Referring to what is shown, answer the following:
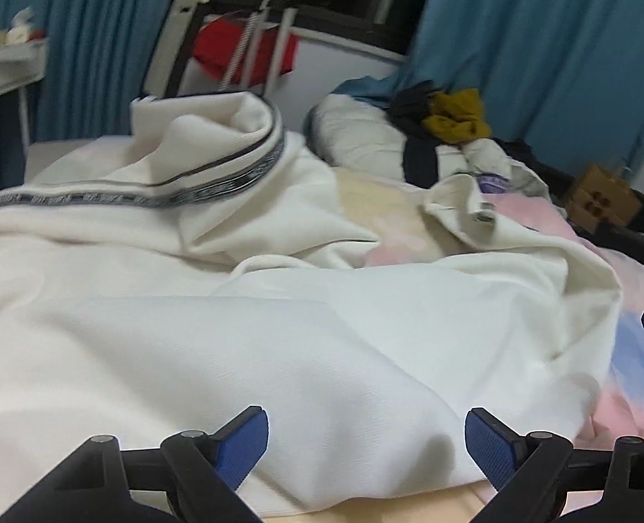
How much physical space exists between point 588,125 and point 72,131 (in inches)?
93.26

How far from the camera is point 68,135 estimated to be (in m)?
1.504

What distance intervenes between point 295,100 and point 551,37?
3.857 ft

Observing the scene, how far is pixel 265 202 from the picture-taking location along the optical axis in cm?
35.0

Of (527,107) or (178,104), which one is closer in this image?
(178,104)

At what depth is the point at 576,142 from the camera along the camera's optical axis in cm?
166.3

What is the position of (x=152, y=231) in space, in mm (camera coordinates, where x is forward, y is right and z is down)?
(374, -164, -32)

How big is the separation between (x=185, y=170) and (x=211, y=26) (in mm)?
1356

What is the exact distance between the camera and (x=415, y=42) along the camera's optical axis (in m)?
1.406

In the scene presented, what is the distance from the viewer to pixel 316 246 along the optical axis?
37.8cm

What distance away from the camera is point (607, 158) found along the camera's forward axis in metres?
1.691

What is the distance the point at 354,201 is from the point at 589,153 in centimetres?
173.7

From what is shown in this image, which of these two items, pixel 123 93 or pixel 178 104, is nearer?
pixel 178 104

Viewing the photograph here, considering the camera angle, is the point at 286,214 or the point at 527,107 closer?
the point at 286,214

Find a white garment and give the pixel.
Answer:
[264,329]

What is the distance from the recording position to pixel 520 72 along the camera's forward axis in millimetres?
1534

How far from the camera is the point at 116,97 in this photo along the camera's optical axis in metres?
1.458

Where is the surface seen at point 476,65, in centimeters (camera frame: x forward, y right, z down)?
(154.1, 63.5, -86.8)
